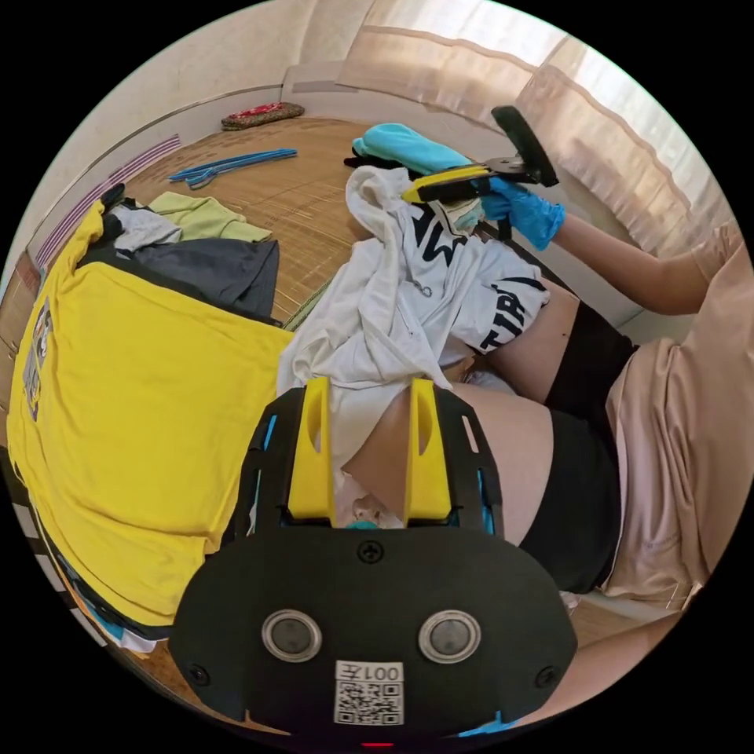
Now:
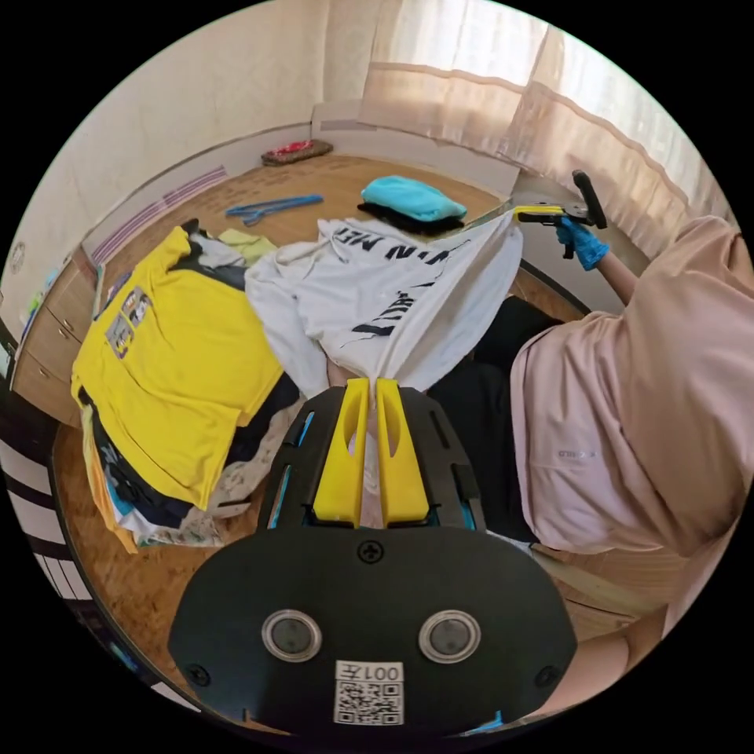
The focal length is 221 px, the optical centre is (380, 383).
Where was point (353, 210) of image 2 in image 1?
[335, 165]
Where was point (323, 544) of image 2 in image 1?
on the gripper
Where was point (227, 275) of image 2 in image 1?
[151, 259]
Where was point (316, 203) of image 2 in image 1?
[287, 157]
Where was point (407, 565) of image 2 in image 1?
on the gripper
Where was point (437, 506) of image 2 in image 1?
on the gripper
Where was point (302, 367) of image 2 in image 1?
hidden
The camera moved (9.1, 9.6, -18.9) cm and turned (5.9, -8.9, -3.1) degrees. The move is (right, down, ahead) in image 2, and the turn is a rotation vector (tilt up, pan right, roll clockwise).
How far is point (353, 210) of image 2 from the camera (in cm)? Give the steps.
In image 1: (335, 165)
Lens distortion: too large to triangulate
Depth by eye ≈ 68.3 cm
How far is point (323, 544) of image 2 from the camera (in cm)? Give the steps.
In image 1: it moves with the camera, so can't triangulate
Depth by eye ≈ 4.7 cm
